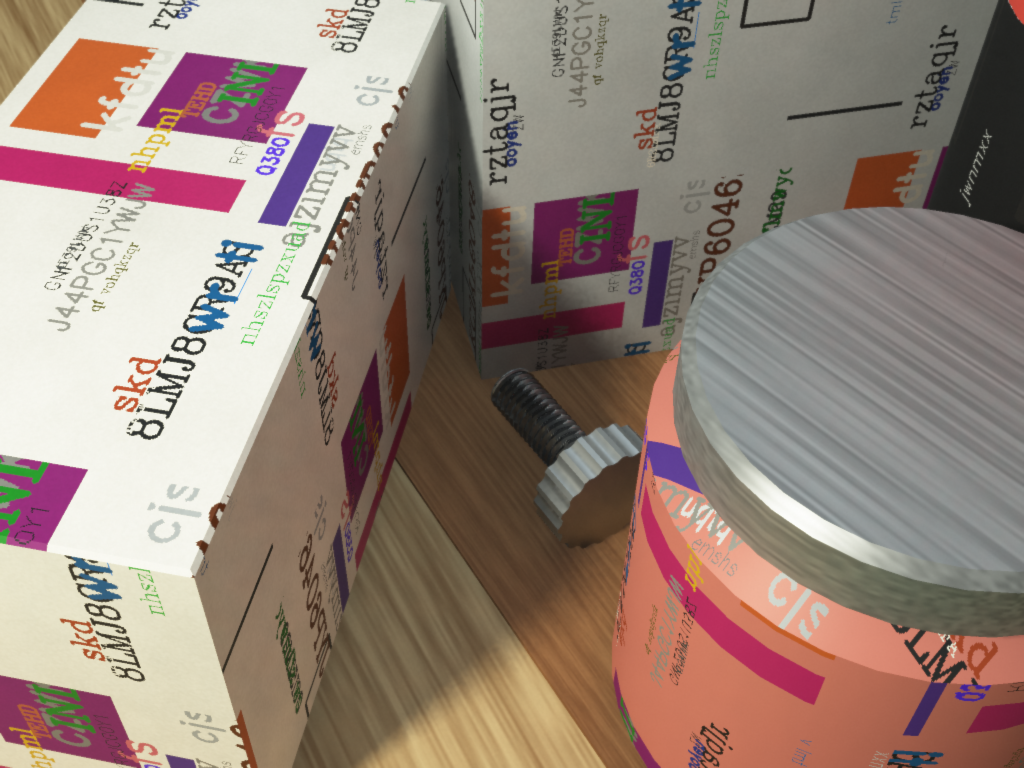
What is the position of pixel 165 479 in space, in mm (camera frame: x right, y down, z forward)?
(-51, 14, 182)

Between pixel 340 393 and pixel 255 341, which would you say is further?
pixel 340 393

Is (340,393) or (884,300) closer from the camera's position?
(884,300)

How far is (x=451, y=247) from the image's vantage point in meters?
0.329

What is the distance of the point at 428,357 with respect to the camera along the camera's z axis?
321 mm

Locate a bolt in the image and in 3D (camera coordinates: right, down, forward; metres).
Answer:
[580, 467], at (0.015, 0.018, 0.263)

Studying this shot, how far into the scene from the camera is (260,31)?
264mm

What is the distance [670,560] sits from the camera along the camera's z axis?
19.7 cm

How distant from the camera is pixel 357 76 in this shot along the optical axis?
25.4 centimetres

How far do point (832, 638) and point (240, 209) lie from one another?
0.126 m

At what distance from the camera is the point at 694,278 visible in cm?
30.7

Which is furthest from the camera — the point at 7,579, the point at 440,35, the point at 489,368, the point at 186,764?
the point at 489,368

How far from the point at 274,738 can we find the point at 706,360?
10.8 centimetres

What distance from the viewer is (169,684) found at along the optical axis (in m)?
0.197

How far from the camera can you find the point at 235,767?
215 millimetres

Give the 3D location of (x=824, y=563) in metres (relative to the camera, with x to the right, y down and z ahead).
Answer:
(0.043, 0.025, 0.170)

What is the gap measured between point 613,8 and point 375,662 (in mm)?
143

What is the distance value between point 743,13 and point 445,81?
72mm
